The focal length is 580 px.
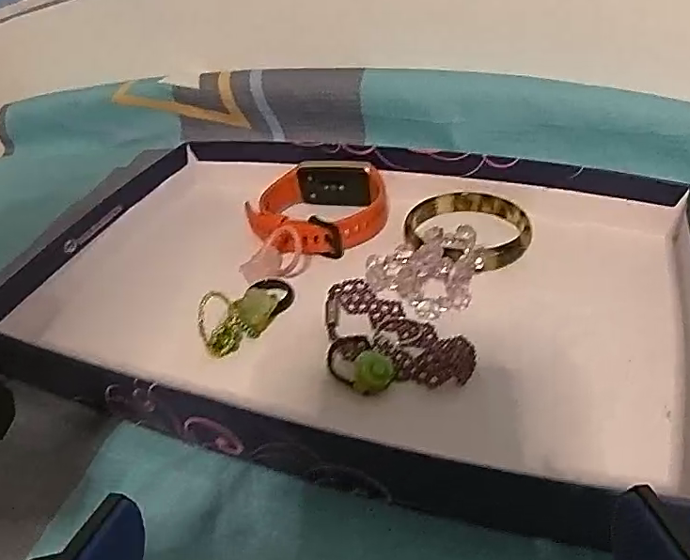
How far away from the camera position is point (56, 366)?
202 mm

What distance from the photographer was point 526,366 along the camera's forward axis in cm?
20.3

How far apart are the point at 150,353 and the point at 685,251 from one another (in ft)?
0.80

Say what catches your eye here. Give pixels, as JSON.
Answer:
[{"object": "green flower ring", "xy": [372, 371]}]

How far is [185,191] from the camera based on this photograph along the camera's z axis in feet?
1.17

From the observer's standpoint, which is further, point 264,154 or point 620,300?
point 264,154

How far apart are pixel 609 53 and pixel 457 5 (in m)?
0.10

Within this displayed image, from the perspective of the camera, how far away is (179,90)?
1.471ft

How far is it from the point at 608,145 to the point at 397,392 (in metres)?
0.23

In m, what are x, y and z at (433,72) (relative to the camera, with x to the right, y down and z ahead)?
(0.058, -0.142, 0.371)

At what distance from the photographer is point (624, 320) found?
216 millimetres

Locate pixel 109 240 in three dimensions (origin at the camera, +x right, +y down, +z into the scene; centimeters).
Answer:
(-13.0, -2.4, 30.0)

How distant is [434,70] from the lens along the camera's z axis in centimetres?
37.5

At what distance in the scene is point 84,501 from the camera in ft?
0.58

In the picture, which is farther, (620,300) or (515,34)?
(515,34)

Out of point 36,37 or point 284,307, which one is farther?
point 36,37

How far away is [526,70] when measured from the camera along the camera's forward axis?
0.35 meters
